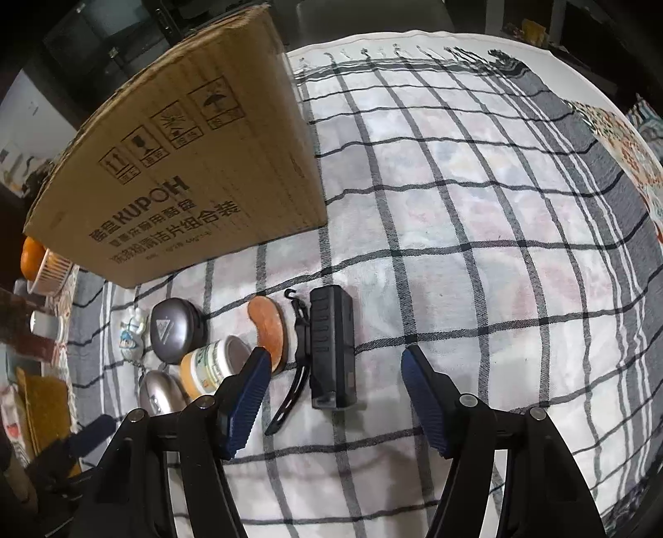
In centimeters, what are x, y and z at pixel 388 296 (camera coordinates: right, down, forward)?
(3.4, 0.7, 16.2)

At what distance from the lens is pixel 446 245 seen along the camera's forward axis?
16.4 cm

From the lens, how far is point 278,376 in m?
0.16

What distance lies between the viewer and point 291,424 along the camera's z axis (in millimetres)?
147

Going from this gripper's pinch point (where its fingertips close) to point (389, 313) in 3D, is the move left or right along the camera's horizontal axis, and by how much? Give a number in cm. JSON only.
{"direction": "right", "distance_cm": 3.3}

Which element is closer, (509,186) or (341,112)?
(509,186)

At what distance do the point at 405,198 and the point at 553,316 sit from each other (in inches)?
5.70

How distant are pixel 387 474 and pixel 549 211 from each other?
0.780 feet

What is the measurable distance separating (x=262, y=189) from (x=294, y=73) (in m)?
0.33

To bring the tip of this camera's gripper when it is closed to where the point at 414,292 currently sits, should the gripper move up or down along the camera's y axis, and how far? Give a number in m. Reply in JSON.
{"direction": "up", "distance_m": 0.031}

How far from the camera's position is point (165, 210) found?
12.4 centimetres

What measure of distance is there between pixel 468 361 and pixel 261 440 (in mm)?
146

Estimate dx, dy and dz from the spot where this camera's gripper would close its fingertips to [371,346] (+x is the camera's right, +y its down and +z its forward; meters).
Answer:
(0.021, 0.002, 0.025)

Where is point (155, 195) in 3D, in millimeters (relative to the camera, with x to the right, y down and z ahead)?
(-100, -50, 110)

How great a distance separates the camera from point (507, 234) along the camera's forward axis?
157mm

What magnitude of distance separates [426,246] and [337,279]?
0.215 feet

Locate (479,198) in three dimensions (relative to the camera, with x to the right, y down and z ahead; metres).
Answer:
(0.114, -0.068, 0.170)

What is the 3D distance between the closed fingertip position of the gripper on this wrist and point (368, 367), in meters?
0.03

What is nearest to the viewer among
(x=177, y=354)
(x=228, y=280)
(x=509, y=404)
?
(x=509, y=404)

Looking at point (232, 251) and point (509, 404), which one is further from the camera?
point (232, 251)

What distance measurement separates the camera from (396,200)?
18.2cm

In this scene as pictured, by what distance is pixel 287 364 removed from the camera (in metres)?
0.16

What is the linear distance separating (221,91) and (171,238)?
0.12m

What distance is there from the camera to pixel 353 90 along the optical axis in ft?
0.81

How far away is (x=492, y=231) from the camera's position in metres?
0.16

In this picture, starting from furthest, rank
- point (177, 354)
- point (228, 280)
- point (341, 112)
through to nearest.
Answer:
point (341, 112)
point (228, 280)
point (177, 354)

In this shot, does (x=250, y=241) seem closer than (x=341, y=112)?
Yes
